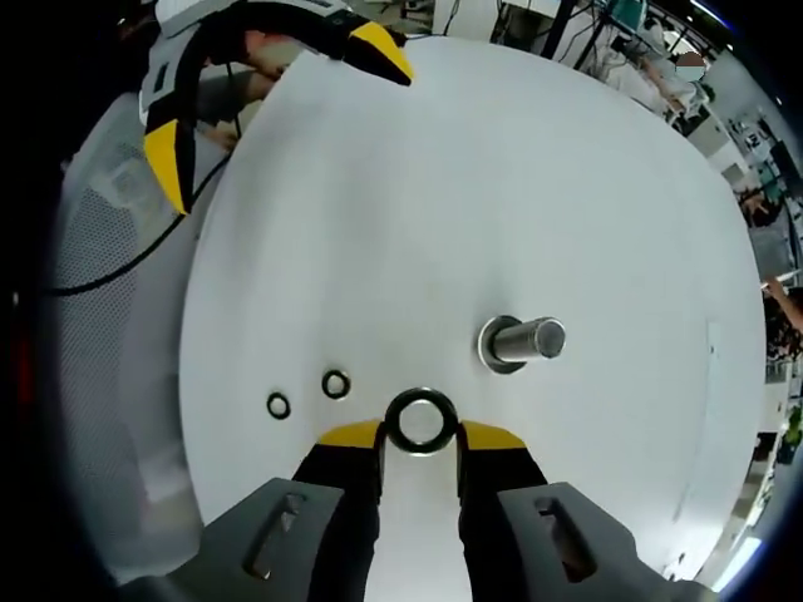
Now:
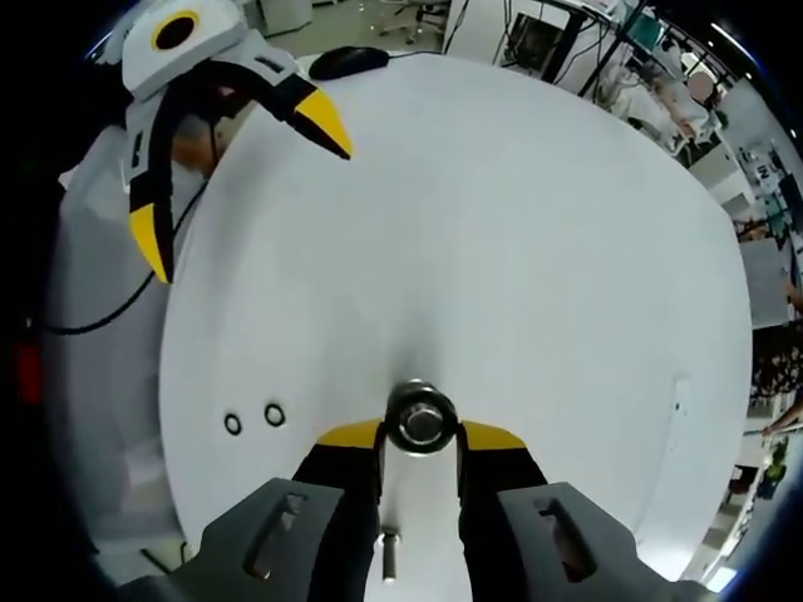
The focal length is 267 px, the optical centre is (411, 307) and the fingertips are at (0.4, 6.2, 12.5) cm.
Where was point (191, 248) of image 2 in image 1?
[215, 214]
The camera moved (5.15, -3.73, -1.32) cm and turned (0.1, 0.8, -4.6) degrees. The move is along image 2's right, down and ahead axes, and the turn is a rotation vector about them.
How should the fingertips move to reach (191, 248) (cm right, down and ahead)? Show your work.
In image 1: (215, 214)
Lens distortion: too large to triangulate
Estimated depth ≈ 19.0 cm
Right of the camera ≈ -21.5 cm
Down from the camera ≈ -5.7 cm
From the fingertips = (right, down, depth) - fingertips = (-21.5, -5.7, 19.0) - (0.4, 6.2, 12.5) = (-21.9, -11.9, 6.5) cm
If I closed now, would that point be between the fingertips? no
